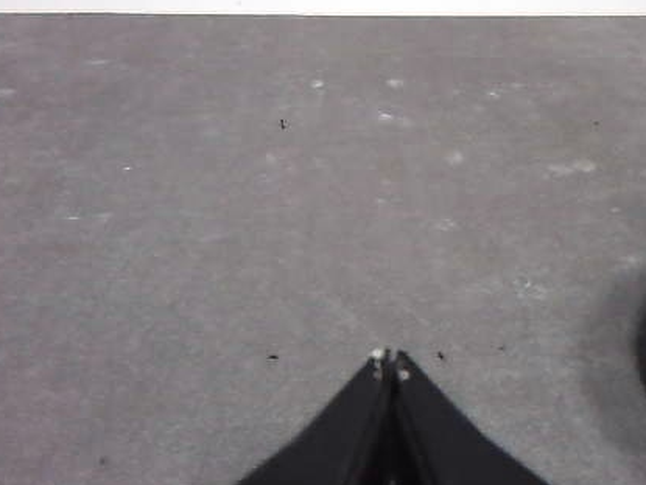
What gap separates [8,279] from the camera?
0.362 metres

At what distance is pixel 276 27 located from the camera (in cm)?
71.6

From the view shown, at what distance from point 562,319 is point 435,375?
0.076 meters

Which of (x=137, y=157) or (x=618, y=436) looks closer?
(x=618, y=436)

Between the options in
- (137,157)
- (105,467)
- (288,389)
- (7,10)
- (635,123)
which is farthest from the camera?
(7,10)

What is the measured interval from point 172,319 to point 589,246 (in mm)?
224

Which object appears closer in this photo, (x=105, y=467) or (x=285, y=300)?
(x=105, y=467)

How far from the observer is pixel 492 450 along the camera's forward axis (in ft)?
0.300

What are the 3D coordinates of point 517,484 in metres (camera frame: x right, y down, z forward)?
(0.023, 0.029, 0.082)

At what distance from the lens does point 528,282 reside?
35.4 cm

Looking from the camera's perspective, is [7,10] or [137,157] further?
[7,10]

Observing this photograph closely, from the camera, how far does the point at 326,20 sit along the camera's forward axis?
73.9cm

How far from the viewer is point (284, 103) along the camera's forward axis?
21.69 inches

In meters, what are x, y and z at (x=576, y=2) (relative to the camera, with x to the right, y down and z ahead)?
(0.280, -0.266, 0.758)

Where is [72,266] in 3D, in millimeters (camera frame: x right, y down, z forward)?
(-125, 12, 370)

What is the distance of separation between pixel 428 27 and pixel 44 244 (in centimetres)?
48.0

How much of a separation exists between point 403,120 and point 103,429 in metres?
0.328

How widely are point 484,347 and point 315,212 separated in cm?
14.2

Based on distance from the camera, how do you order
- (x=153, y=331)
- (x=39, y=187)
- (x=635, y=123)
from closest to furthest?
(x=153, y=331)
(x=39, y=187)
(x=635, y=123)

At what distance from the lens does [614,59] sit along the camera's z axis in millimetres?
638

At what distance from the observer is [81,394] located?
296mm

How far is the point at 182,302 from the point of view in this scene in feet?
1.129

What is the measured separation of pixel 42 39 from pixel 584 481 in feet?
2.014
